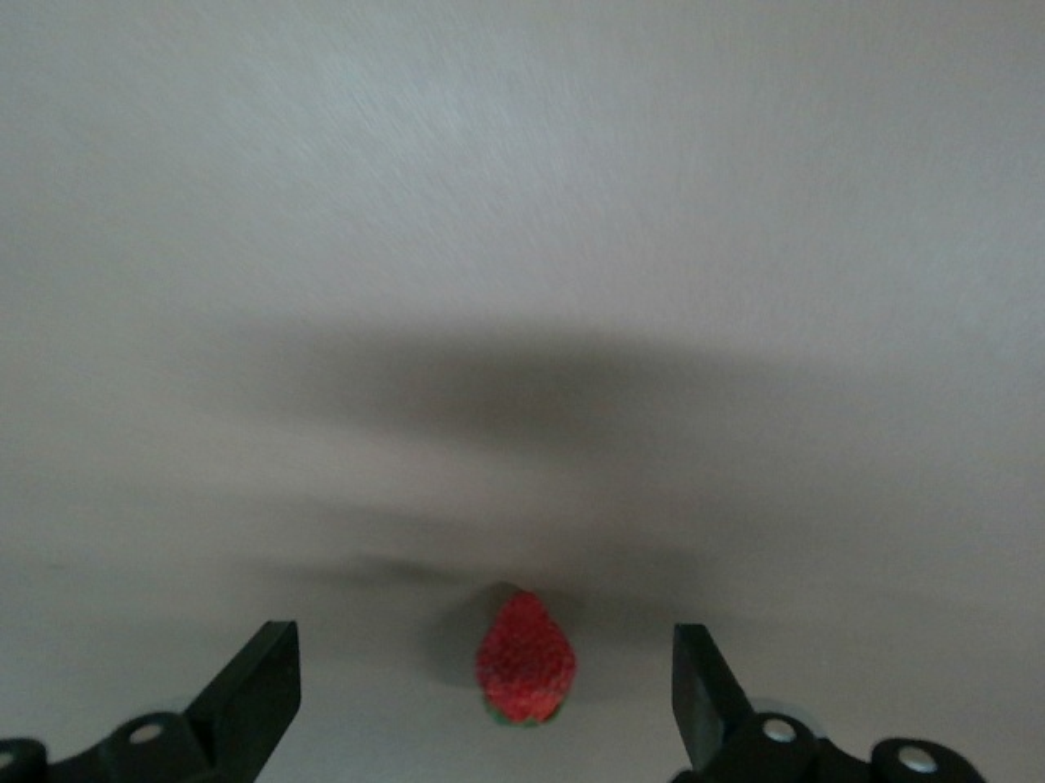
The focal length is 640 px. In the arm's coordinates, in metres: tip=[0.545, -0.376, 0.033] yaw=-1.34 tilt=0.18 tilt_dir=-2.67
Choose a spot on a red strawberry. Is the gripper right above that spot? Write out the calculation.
Red strawberry: at (524, 661)
Spot straight below the gripper: (489, 560)
Error right in the picture ≈ 0.009 m
Error up in the picture ≈ -0.022 m
Picture right, in the arm's axes = (cos(yaw), sin(yaw)) = (cos(-1.34), sin(-1.34)) = (0.229, -0.973)
Picture up, in the arm's axes = (-sin(yaw), cos(yaw)) = (0.973, 0.229)
Move = error right · picture right + error up · picture up = 0.009 · (0.229, -0.973) + (-0.022) · (0.973, 0.229) = (-0.019, -0.014) m
Target = tip + move = (0.545, -0.376) + (-0.019, -0.014) = (0.526, -0.390) m
Length of the move = √((-0.019)² + (-0.014)²) = 0.024 m
Lined up (within 0.02 m)? 0.024 ≥ 0.02, so no
